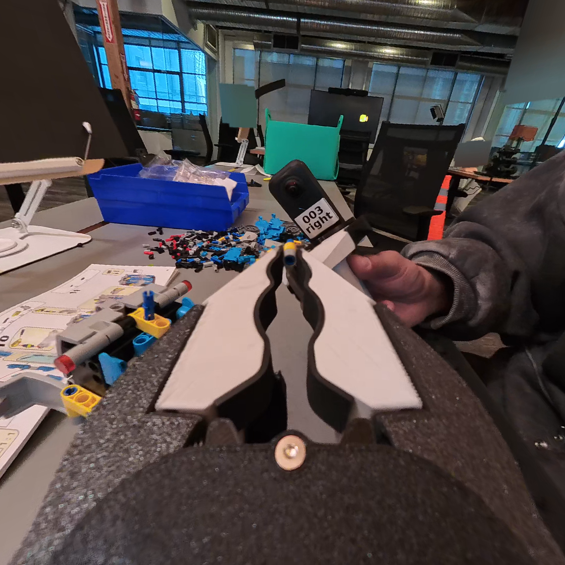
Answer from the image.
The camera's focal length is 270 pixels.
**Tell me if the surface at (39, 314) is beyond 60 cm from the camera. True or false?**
false

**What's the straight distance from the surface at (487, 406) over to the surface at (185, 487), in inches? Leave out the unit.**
10.3

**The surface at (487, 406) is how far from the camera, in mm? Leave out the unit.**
218

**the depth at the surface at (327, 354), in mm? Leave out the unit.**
76

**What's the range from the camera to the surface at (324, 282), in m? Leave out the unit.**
0.106

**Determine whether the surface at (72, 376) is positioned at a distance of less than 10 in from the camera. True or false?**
true

